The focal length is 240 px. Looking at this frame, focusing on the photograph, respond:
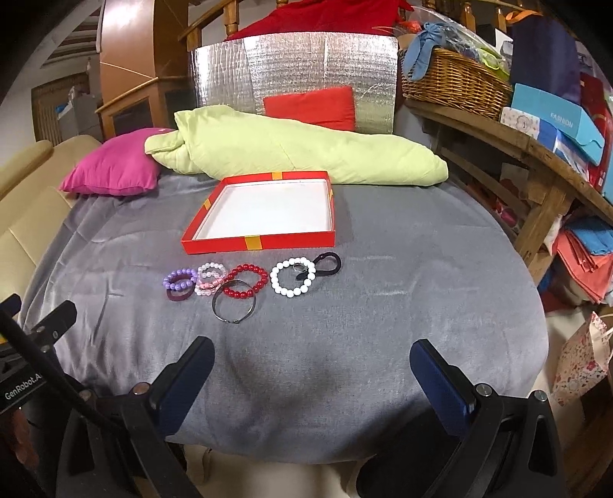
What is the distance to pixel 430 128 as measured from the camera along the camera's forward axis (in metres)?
0.928

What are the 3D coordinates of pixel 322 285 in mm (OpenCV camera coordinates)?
(15, 20, 318)

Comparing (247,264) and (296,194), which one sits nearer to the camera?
(247,264)

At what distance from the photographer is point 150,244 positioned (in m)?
0.405

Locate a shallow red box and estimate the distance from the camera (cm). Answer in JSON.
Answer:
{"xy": [260, 241], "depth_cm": 36.3}

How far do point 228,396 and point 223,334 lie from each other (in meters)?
0.078

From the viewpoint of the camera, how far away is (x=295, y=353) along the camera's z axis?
0.831 feet

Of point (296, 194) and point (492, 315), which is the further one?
point (296, 194)

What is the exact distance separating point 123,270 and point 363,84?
113.9cm

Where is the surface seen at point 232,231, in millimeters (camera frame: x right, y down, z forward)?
(-144, -71, 415)

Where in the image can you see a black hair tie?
(328, 263)

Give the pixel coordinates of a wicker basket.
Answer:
(456,84)

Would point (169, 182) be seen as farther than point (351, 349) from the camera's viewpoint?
Yes

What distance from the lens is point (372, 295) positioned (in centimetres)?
30.3

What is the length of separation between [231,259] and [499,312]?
0.435 metres

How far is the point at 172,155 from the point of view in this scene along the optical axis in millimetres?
534

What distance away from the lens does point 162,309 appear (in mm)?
291

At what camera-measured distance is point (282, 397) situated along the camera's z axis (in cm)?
22.4

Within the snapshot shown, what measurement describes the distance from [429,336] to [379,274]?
0.115 meters

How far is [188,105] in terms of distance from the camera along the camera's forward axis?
87.0 cm

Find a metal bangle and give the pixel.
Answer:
(234,306)
